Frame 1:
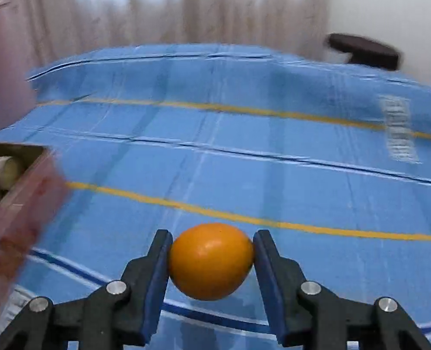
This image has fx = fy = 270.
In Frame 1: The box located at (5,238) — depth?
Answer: around 14.1 centimeters
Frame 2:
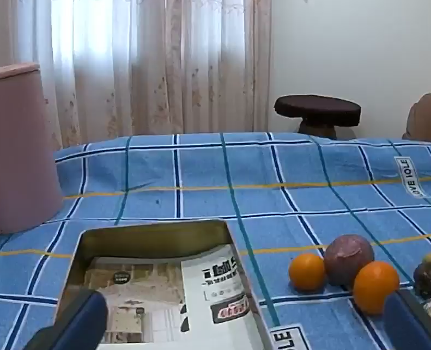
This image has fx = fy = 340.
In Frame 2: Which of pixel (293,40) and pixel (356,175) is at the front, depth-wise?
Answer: pixel (356,175)
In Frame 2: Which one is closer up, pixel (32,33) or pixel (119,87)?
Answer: pixel (32,33)
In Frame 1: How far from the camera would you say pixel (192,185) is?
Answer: around 22.2 centimeters
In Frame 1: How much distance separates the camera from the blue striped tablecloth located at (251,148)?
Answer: around 25.9 centimeters
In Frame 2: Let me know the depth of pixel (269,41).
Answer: around 244.1 centimeters
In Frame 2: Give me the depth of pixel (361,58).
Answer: around 232.3 centimeters
